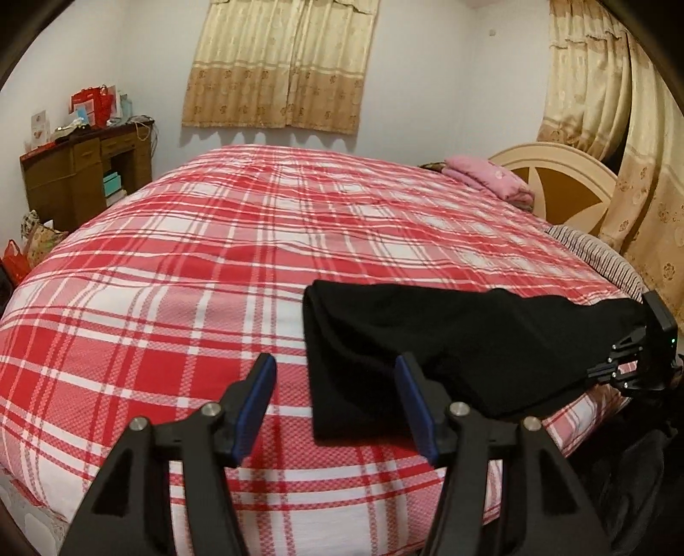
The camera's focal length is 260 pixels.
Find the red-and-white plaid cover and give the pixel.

(206, 274)

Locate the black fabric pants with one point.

(427, 342)

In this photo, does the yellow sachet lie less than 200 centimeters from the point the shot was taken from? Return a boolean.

not found

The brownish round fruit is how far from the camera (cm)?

not in view

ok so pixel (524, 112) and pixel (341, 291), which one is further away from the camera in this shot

pixel (524, 112)

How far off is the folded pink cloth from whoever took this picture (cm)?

124.0

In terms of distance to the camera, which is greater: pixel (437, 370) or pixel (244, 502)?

pixel (437, 370)

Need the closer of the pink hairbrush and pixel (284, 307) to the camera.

no pink hairbrush visible

